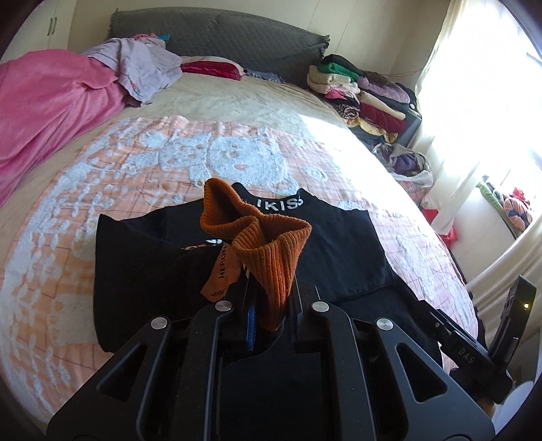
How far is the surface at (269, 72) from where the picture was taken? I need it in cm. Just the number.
159.1
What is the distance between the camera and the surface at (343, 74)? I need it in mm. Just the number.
1379
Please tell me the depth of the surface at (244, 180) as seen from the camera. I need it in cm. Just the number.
40.0
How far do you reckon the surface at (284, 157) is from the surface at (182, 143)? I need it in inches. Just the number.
10.0
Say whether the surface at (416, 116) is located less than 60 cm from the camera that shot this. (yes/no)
no
